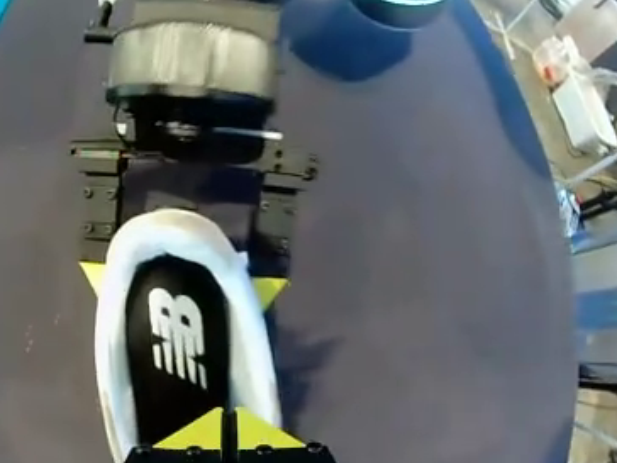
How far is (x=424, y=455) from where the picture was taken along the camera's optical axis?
243 millimetres

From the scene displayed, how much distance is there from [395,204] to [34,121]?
1.047 feet

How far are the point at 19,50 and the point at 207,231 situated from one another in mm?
342

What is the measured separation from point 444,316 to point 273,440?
228 millimetres

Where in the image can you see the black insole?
[180, 341]

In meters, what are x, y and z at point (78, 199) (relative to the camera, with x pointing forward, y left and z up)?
(0.231, 0.171, 0.029)

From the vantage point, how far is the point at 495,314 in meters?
0.29

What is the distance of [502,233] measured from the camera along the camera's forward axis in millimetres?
313

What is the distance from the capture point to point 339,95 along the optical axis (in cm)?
30.7

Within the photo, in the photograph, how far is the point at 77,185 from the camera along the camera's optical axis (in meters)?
0.23

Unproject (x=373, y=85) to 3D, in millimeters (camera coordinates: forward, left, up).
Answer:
(320, -67, 138)

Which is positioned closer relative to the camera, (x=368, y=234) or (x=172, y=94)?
(x=172, y=94)

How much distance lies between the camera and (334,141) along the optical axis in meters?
0.29

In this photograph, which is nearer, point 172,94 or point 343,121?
point 172,94

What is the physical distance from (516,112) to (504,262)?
0.645 feet

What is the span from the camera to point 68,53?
0.860ft

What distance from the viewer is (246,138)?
6.88 inches

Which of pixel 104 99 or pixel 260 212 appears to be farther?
pixel 104 99
